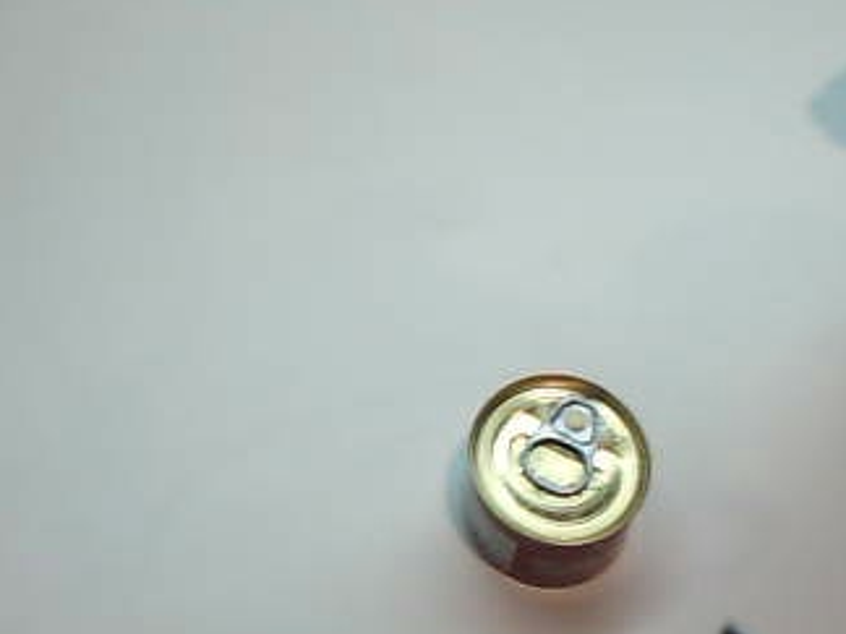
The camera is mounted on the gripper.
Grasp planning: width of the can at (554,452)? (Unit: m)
0.050 m
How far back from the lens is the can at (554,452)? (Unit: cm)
32.7 cm
